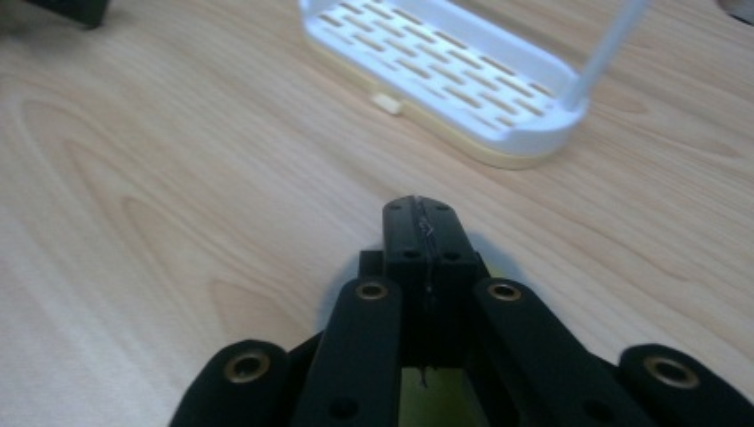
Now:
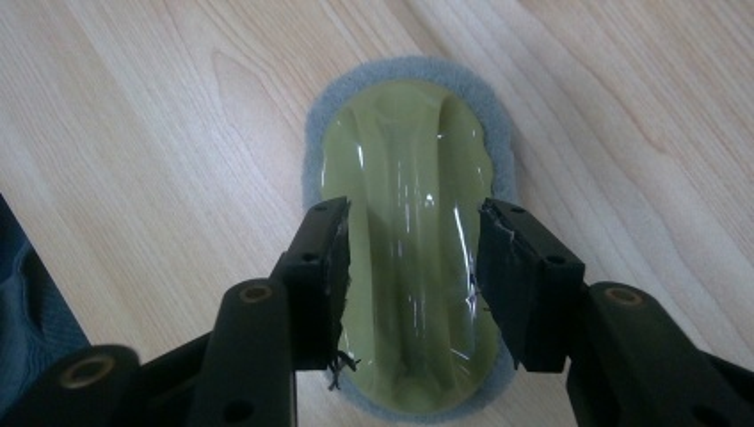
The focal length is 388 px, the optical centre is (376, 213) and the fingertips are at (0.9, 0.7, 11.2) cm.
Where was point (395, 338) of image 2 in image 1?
out of view
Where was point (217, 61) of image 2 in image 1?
[217, 291]
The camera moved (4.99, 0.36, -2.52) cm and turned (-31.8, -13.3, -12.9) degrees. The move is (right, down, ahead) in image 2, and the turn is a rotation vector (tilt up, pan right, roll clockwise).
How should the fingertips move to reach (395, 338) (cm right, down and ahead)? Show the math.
Same point in image 1: out of view, so can't triangulate
Depth by eye ≈ 12.3 cm
Right of the camera = (x - centre x) · depth / focal length = (395 - 376) · 12.3 / 388 = 0.6 cm
Down from the camera = (y - centre y) · depth / focal length = (338 - 213) · 12.3 / 388 = 4.0 cm
From the fingertips = (right, down, depth) - fingertips = (0.6, 4.0, 12.3) - (0.9, 0.7, 11.2) = (-0.3, 3.3, 1.1) cm
Is that point where the fingertips would close? no
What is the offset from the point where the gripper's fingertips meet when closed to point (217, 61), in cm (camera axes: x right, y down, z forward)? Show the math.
Same point in image 1: (217, 291)
Lens distortion: small
Corrected for the turn = (217, 291) rotated by (31.8, 13.3, 12.9) degrees = (321, 43)
Shift in x = 321 - 217 = 104 px
Pixels from centre = 321 - 376 = -55 px
Depth = (focal length · move right - pixels from centre · move ahead) / shift = (388 · 4.99 - (-55) · (-2.52)) / 104 = (1936.12 - 138.6) / 104 = 1797.52 / 104 = 17.3 cm
Right of the camera = (x - centre x) · depth / focal length = (217 - 376) · 17.3 / 388 = -7.1 cm
Down from the camera = (y - centre y) · depth / focal length = (61 - 213) · 17.3 / 388 = -6.8 cm
From the fingertips = (right, down, depth) - fingertips = (-7.1, -6.8, 17.3) - (0.9, 0.7, 11.2) = (-8.0, -7.5, 6.1) cm
Is that point where the fingertips would close? no
